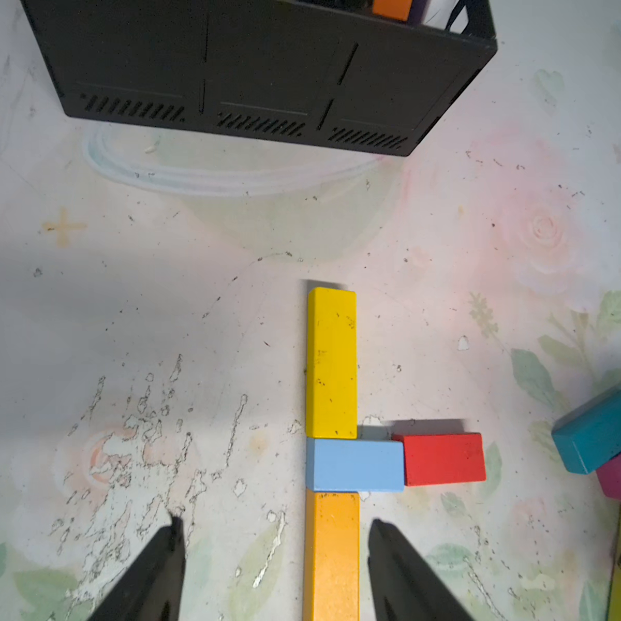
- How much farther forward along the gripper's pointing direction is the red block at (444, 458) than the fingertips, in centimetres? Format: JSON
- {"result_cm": 10.2}
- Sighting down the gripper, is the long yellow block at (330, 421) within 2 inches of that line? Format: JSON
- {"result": false}
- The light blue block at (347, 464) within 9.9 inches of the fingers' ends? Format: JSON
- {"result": true}
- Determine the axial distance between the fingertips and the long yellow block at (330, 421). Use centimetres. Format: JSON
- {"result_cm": 10.3}
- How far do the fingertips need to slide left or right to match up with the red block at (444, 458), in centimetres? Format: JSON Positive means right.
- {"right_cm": 10.7}
